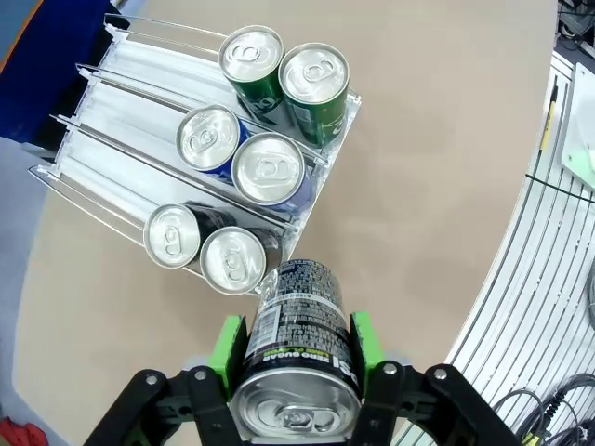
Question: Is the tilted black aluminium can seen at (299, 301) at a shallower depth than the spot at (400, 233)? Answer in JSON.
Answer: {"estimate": true}

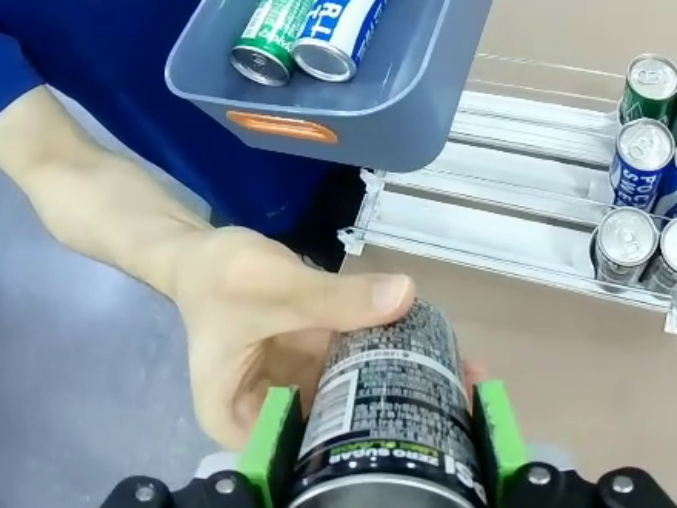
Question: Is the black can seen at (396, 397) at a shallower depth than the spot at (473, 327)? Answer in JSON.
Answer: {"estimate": true}

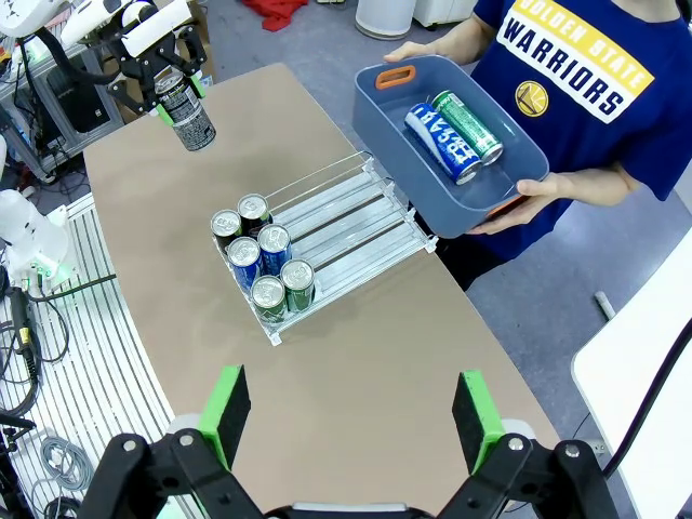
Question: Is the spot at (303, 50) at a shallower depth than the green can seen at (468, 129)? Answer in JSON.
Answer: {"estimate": false}

